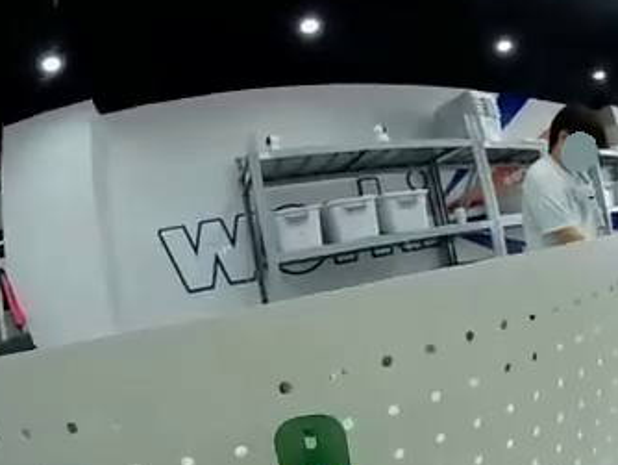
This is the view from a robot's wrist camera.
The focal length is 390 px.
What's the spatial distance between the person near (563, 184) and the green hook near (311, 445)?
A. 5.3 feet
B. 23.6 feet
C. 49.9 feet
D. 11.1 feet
A

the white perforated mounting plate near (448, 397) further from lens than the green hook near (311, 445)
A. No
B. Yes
B

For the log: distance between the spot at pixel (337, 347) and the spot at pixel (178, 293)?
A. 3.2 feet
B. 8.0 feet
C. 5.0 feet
B

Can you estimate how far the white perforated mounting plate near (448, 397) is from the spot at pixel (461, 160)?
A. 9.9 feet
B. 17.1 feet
A

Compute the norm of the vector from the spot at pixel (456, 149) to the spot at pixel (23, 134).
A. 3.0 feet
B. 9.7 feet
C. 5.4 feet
B

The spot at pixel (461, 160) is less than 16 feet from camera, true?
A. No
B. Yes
B

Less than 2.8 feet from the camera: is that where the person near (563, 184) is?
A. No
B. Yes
A

